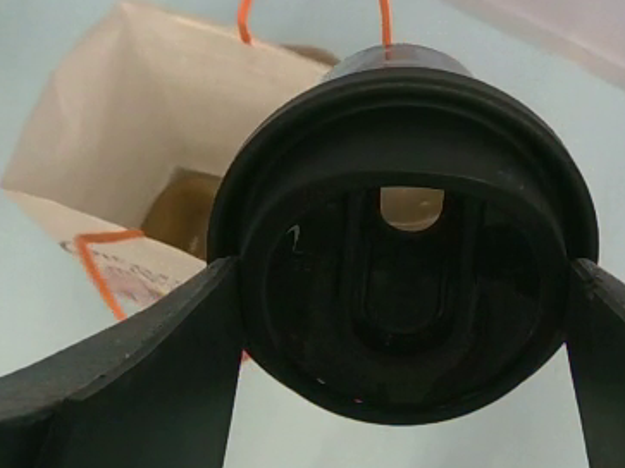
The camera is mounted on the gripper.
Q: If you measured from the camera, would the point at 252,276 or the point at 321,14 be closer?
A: point at 252,276
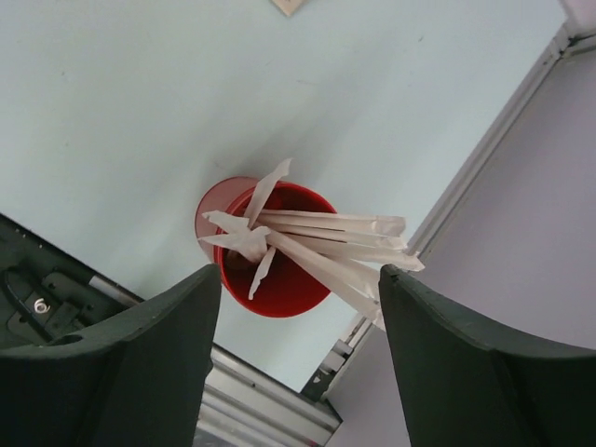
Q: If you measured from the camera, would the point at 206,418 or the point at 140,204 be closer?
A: point at 140,204
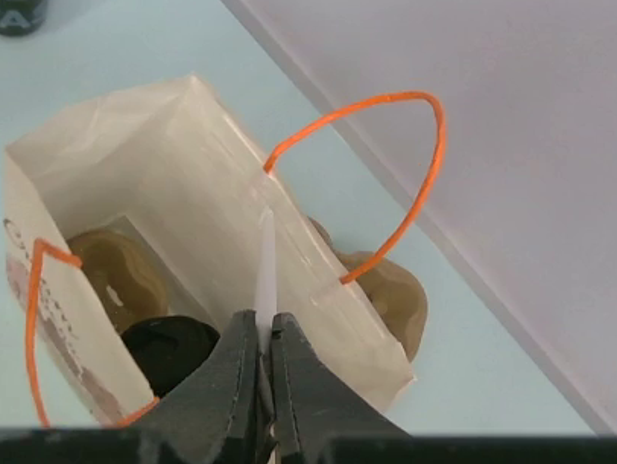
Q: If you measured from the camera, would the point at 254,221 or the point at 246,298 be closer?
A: point at 254,221
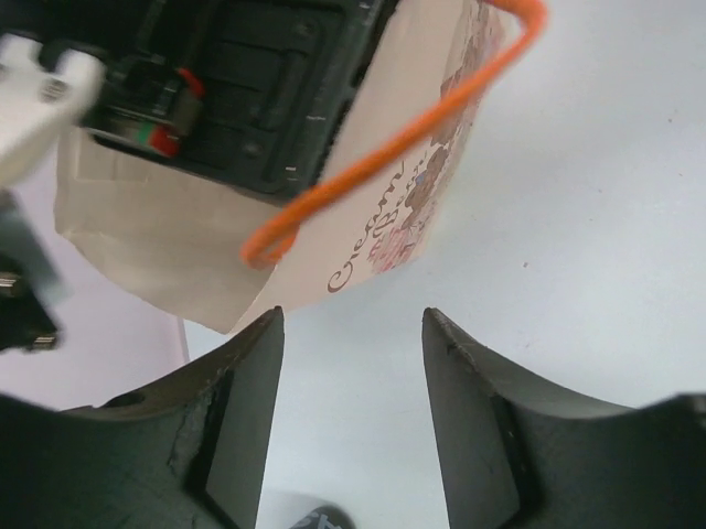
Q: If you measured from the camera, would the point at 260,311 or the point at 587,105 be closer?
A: point at 260,311
